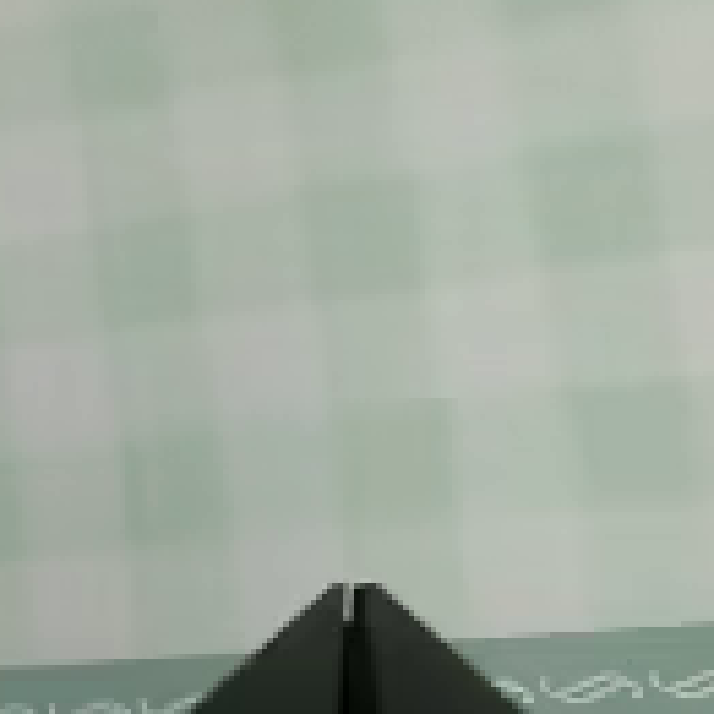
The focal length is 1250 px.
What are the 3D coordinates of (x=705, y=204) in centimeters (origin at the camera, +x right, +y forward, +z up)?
(11.6, 41.8, 5.1)

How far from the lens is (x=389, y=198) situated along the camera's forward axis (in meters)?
0.44

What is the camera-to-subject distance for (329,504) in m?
0.45

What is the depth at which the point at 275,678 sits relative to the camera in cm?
15.4

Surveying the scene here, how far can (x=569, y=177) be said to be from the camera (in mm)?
430

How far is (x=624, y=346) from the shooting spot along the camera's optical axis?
1.391ft

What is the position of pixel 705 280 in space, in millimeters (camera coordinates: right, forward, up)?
(116, 418, 25)

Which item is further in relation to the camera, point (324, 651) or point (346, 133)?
point (346, 133)

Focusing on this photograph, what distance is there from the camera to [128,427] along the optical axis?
46.4 cm

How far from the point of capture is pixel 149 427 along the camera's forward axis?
1.516 ft

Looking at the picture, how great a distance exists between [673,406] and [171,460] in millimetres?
180

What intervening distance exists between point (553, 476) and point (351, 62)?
16.3 centimetres

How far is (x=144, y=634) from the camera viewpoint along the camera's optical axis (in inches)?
18.11

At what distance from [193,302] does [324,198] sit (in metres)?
0.06

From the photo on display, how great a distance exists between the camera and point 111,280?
1.533 feet

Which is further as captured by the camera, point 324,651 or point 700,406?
point 700,406

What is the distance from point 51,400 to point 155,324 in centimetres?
5.0

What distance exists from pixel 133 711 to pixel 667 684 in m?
0.19

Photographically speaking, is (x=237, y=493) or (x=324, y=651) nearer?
(x=324, y=651)

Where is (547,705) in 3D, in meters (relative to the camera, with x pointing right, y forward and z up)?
(0.065, 0.426, -0.119)

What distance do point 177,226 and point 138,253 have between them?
0.02 metres
